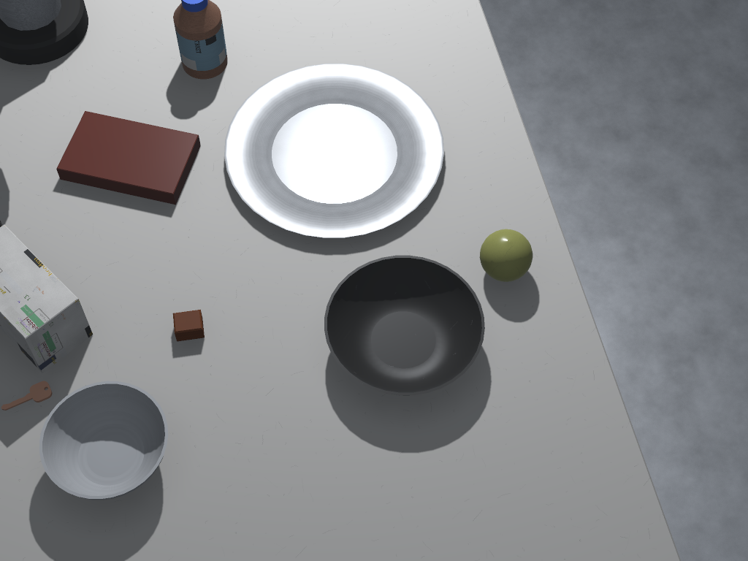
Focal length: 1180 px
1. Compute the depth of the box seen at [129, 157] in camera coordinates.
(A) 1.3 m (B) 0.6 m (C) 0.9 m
A
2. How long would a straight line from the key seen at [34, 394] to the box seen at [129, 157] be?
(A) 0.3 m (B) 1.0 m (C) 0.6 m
A
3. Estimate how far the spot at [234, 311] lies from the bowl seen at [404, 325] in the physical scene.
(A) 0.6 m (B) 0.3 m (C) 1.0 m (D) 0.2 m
D
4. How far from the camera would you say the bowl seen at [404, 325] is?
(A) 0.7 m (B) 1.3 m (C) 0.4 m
B
